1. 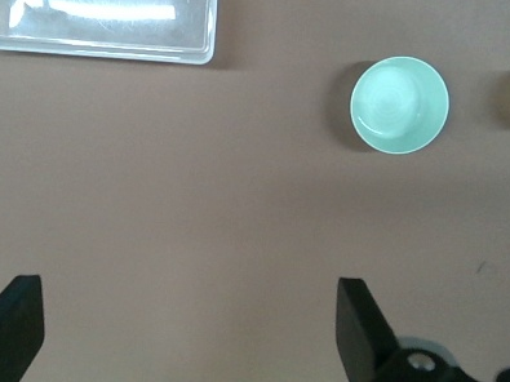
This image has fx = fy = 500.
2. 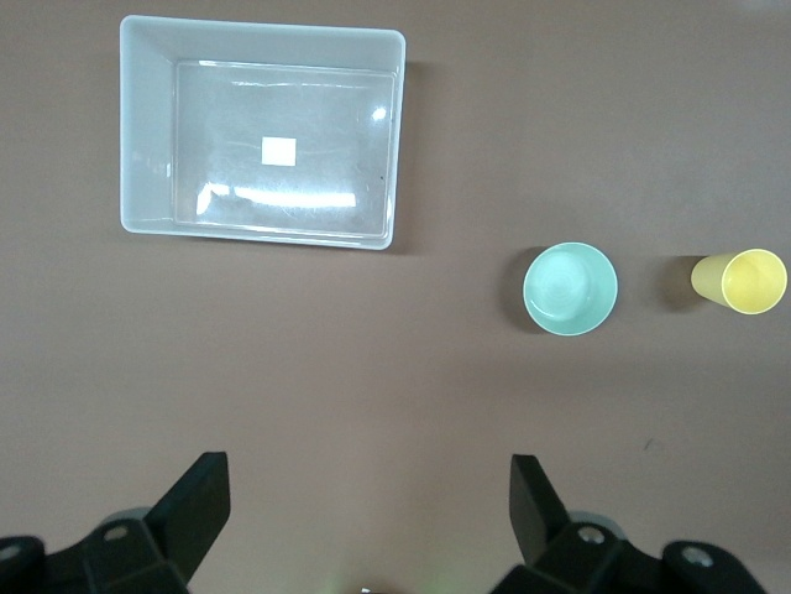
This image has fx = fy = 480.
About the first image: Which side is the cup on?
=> right
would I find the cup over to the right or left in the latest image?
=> right
